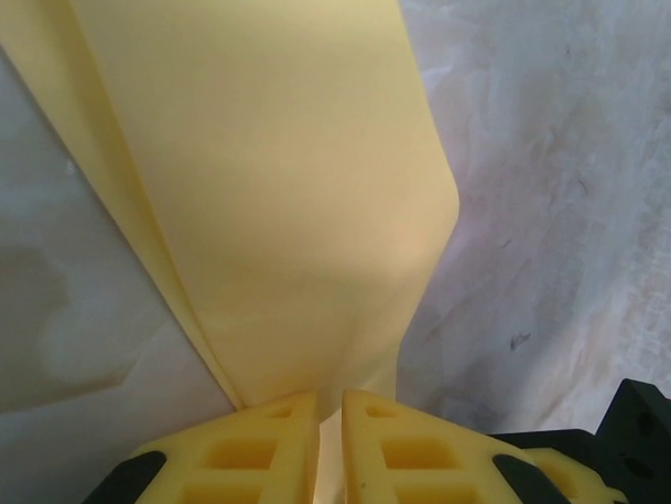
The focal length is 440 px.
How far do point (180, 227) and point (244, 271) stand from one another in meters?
0.014

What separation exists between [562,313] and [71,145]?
7.32 inches

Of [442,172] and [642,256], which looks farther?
[642,256]

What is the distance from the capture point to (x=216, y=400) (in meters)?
0.080

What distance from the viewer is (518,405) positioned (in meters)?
0.172

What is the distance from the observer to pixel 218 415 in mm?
81

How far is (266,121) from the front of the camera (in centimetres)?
7.2

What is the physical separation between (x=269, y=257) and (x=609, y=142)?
168 mm

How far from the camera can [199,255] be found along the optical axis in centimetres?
7.0

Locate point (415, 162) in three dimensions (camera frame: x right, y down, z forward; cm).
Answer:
(1.8, -2.0, 9.9)

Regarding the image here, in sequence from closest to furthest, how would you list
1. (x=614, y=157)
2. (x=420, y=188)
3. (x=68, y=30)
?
(x=68, y=30) → (x=420, y=188) → (x=614, y=157)

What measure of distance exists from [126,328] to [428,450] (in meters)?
0.052

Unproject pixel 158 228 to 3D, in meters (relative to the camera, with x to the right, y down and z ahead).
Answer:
(-0.027, -0.004, 0.065)

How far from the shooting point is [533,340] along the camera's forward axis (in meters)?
0.169

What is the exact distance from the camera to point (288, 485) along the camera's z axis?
0.056 meters

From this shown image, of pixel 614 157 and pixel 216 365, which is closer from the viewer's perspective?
pixel 216 365

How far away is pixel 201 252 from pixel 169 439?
0.098 ft

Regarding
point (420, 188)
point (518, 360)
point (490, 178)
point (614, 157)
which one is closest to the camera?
point (420, 188)

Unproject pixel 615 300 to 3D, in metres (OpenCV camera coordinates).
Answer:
(0.148, 0.026, 0.230)

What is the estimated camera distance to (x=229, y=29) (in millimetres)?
65

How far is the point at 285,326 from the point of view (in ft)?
0.273

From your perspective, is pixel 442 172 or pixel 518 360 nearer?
pixel 442 172

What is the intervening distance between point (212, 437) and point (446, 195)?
77 mm
